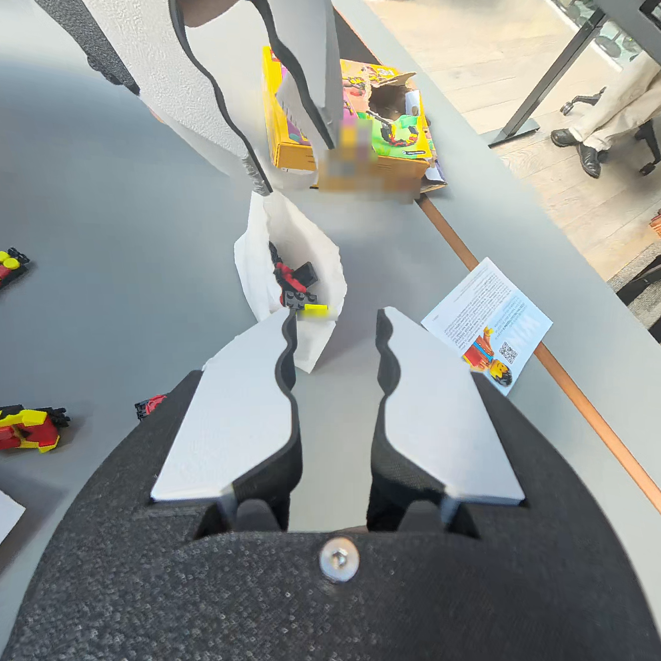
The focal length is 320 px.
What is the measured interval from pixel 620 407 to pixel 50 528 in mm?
491

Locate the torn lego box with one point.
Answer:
[390,119]

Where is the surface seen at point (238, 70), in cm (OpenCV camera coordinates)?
(-10.5, -29.9, 38.0)

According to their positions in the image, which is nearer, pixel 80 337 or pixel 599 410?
pixel 80 337

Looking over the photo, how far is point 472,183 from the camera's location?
409 mm

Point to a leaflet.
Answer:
[488, 328]

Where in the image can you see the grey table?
(79, 185)

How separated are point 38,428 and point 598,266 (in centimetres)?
204.2

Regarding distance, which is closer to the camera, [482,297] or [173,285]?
[173,285]

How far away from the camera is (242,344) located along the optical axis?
0.340 ft

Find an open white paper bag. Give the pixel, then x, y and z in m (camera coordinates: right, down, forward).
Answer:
(316,239), at (-0.009, -0.060, 0.217)

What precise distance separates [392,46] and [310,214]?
358 mm

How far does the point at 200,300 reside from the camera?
0.27m

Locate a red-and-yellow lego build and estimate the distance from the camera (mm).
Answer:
(10,428), 186 mm

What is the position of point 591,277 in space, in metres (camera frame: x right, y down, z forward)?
(0.330, -0.066, 0.399)

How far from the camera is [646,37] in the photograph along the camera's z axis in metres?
1.03

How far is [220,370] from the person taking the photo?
93 millimetres

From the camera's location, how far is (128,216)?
278mm

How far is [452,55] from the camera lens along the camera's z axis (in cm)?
197.9

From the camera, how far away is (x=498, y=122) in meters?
1.83

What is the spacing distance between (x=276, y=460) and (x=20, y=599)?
0.23m

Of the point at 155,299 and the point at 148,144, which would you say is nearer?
the point at 155,299
